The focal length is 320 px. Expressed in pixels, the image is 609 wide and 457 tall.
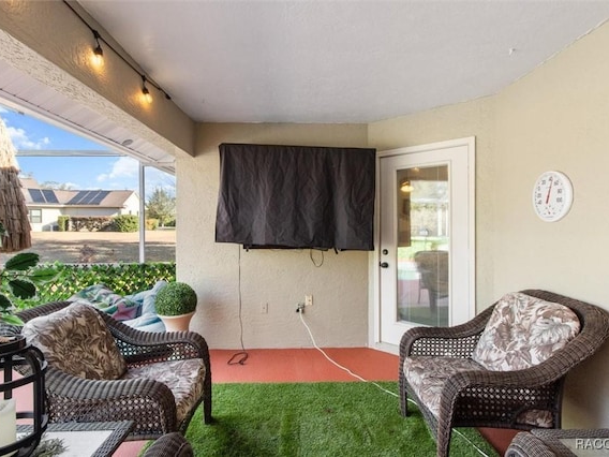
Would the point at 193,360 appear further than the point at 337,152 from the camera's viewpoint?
No

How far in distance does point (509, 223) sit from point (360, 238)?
4.18ft

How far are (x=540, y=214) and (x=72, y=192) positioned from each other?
5.89 meters

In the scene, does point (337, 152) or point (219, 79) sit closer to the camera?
point (219, 79)

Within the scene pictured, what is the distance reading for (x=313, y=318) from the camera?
350cm

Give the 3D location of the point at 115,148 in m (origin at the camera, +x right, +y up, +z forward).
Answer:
(-2.34, 0.99, 3.98)

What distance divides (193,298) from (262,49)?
2.30 metres

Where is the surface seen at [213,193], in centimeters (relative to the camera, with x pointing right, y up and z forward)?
(-98, 38, 346)

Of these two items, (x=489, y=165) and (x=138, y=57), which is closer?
(x=138, y=57)

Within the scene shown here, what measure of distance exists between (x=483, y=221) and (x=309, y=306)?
193 cm

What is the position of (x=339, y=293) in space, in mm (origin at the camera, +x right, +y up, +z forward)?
(390, -719, 3497)

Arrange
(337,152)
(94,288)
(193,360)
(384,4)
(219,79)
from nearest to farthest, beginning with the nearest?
(384,4) < (193,360) < (219,79) < (337,152) < (94,288)

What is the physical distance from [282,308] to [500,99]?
9.40 feet

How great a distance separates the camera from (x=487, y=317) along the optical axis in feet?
7.23

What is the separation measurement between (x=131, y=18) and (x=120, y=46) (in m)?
0.32

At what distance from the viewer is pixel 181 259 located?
346 centimetres

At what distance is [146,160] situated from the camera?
15.1 feet

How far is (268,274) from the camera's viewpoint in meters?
3.49

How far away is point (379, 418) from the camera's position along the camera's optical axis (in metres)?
2.18

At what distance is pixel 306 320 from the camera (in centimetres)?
350

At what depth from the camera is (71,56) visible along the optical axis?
161 cm

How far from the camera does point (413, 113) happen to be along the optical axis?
3154 mm

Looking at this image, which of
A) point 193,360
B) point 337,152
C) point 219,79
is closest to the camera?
point 193,360
